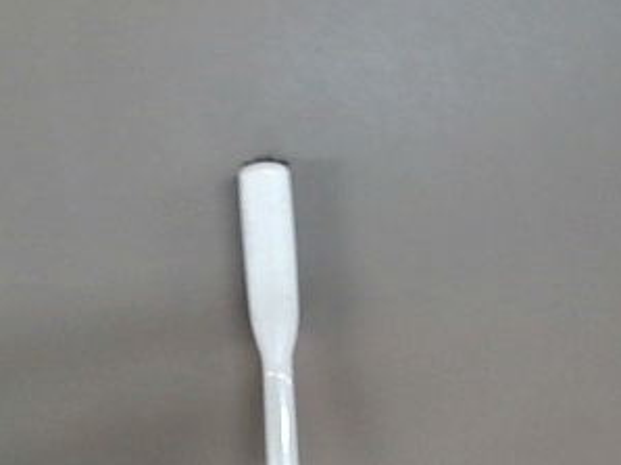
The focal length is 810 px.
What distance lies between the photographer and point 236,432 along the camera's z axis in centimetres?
68.5

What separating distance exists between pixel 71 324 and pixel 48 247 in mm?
66

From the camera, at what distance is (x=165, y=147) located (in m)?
0.659

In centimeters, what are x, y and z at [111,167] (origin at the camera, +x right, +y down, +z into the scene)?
(-16.1, -5.2, 66.0)

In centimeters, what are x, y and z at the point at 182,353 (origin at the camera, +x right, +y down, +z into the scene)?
(-10.7, 10.1, 67.8)

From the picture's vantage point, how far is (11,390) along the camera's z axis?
2.220 feet

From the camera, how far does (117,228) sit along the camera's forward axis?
666mm

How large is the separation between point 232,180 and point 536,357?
11.72 inches

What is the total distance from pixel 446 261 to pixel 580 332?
5.18 inches

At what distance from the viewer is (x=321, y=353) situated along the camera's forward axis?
679 millimetres

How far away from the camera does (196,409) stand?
682mm

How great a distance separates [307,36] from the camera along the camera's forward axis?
2.140 feet

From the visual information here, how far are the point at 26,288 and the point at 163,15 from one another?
0.249 meters

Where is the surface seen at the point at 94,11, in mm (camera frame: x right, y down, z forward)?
(-171, -176, 647)

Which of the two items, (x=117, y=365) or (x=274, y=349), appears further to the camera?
(x=117, y=365)

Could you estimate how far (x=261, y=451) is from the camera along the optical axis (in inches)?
27.04

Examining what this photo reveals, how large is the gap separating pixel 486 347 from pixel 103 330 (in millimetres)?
322

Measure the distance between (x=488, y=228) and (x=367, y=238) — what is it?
0.102 m

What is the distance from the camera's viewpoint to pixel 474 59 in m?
0.657

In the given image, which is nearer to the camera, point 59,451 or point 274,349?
point 274,349

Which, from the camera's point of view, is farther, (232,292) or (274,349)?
(232,292)
